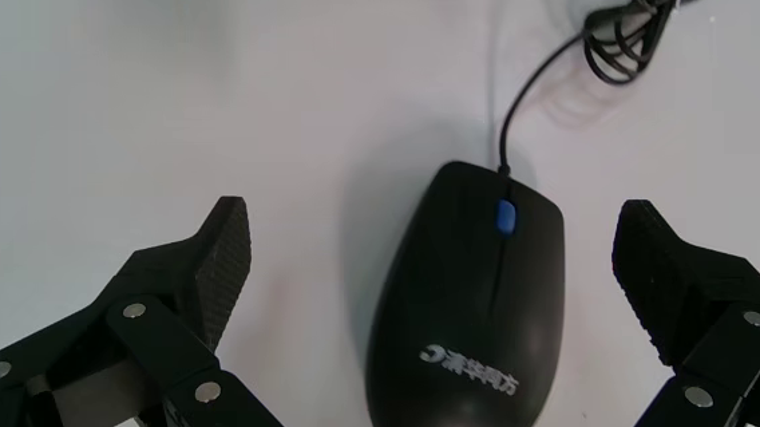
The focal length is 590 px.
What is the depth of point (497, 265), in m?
0.209
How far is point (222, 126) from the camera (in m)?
0.229
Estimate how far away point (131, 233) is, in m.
0.206
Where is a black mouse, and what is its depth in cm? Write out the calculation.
Pixel: (466, 336)
Edges: (380, 300), (561, 336)
Apparent size = √((561 − 380)² + (336 − 300)²) = 185 px
True size ≈ 6.7 cm
Distance from the camera = focal length × true size ÷ apparent size = 590 × 6.7 ÷ 185 = 21.4 cm
